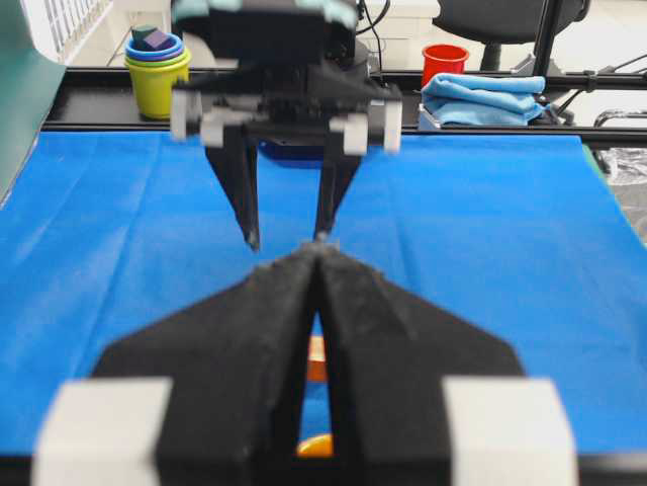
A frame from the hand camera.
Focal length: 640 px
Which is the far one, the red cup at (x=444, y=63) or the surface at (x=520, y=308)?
The red cup at (x=444, y=63)
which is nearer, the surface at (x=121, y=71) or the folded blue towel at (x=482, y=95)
The folded blue towel at (x=482, y=95)
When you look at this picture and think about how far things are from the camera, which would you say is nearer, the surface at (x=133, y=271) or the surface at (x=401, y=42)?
The surface at (x=133, y=271)
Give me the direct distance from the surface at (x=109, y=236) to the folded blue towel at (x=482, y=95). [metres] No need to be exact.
0.40 meters
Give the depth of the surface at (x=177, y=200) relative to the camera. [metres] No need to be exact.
0.57 meters
